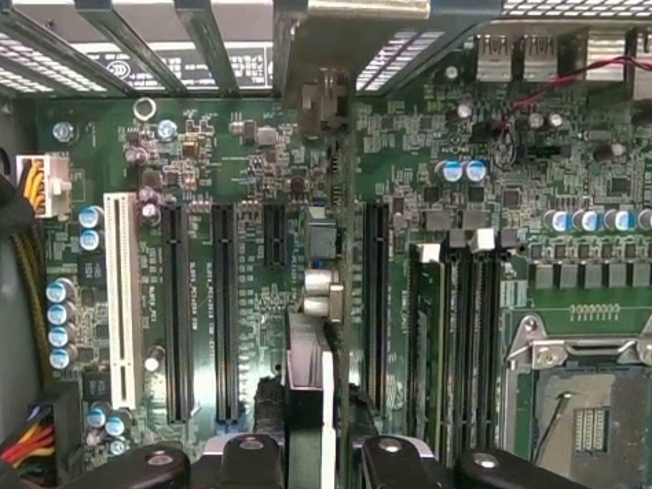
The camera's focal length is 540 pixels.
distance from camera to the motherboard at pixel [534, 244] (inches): 9.2
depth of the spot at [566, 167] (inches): 9.1
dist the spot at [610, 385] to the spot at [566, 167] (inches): 3.8
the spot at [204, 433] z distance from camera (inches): 8.9
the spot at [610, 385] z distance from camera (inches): 9.5
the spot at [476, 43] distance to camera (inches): 8.2
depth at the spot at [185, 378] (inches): 8.8
